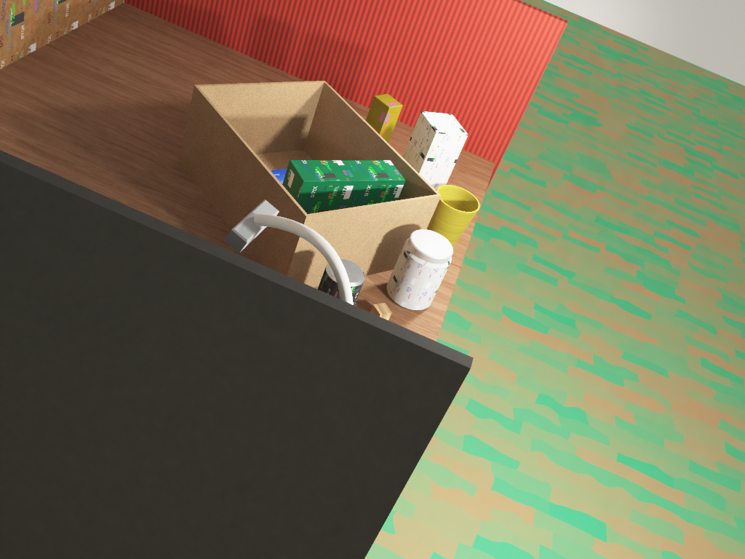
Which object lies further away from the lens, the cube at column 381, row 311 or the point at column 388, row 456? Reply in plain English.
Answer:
Looks like the cube at column 381, row 311.
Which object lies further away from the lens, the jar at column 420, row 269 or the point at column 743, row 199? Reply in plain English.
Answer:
Looks like the point at column 743, row 199.
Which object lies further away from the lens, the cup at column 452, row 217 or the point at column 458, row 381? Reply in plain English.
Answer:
Looks like the cup at column 452, row 217.
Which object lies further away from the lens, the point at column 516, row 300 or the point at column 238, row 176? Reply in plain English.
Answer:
Looks like the point at column 516, row 300.
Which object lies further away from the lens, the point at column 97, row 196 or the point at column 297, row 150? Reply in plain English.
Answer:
Looks like the point at column 297, row 150.
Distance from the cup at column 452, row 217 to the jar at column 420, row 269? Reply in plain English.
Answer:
Approximately 0.22 m.
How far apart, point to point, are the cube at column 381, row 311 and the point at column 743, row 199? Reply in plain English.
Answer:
About 3.24 m, straight-line.
